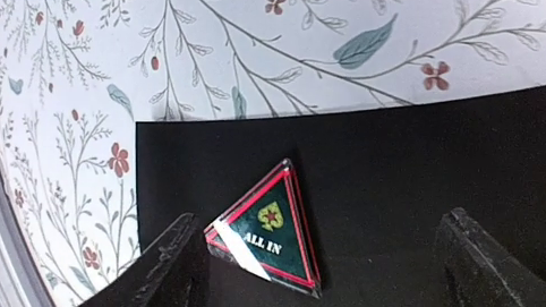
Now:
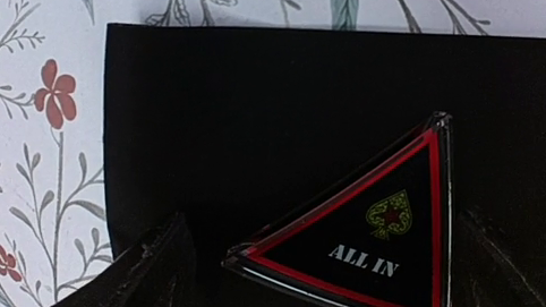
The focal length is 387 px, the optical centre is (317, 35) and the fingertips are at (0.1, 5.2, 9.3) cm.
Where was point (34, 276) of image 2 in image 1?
[106, 264]
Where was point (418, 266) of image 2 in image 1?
[292, 247]
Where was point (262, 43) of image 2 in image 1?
[203, 128]
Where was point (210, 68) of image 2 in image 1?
[182, 141]
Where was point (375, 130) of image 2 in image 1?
[256, 169]
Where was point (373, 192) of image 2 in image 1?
[260, 202]
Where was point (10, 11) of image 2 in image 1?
[93, 119]
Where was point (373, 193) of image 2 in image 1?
[260, 203]
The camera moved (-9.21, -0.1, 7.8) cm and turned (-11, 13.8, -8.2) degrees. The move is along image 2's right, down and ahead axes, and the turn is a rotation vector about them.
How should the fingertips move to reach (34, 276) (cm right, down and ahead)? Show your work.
In image 1: (106, 264)
Lens distortion: large, but it mostly cancels out here
With the camera's turn undone = (106, 264) rotated by (11, -13.8, 8.2) degrees = (-38, 164)
Parallax in y = 164 - 276 = -112 px
Pixels from centre = 164 - 35 = 129 px
Depth = (focal length * move down - pixels from centre * move ahead) / parallax = (387 * (-0.1) - 129 * 7.8) / (-112) = (-38.7 - 1006.2) / (-112) = -1044.9 / (-112) = 9.3 cm
Right of the camera ~ -10.1 cm
Down from the camera ~ 8.6 cm
Offset = (right, down, depth) - fingertips = (-10.1, 8.6, 9.3) - (0.1, 5.2, 9.3) = (-10.2, 3.4, 0.0) cm
Between the fingers? no
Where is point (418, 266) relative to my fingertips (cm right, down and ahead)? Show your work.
In image 1: (292, 247)
Lens distortion: too large to triangulate
Depth by eye ~ 9.0 cm
Right of the camera ~ 2.8 cm
Down from the camera ~ 6.3 cm
Offset = (right, down, depth) - fingertips = (2.8, 6.3, 9.0) - (0.1, 5.2, 9.3) = (2.7, 1.1, -0.3) cm
Between the fingers? maybe
